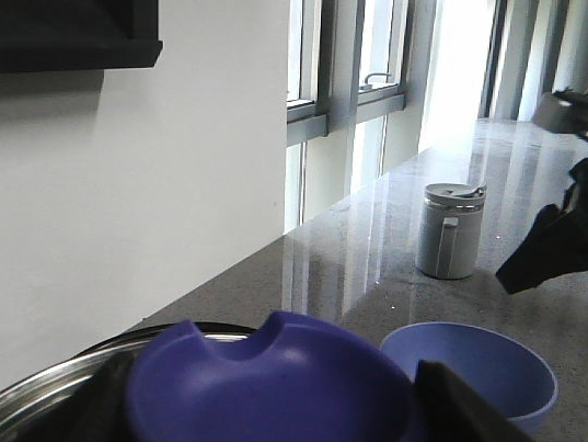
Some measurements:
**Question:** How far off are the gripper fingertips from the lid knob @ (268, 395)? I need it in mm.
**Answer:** Around 11 millimeters

